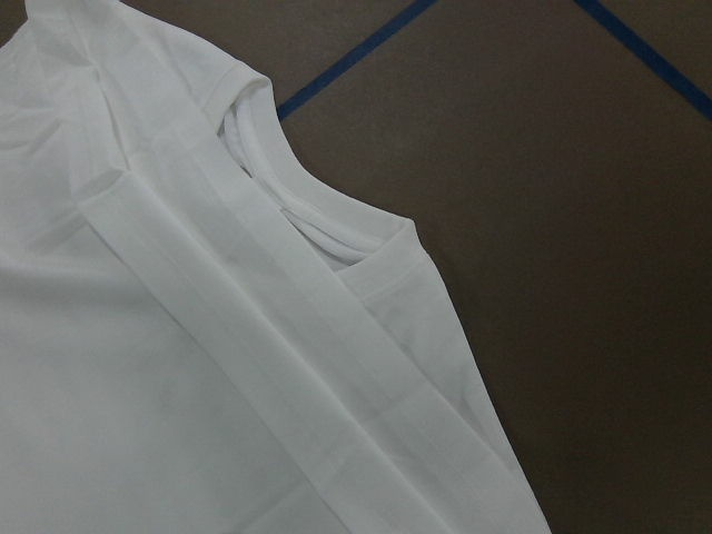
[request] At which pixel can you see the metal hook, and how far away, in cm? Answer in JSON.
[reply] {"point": null, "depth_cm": null}
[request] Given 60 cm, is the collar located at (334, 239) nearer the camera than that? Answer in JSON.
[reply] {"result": true}
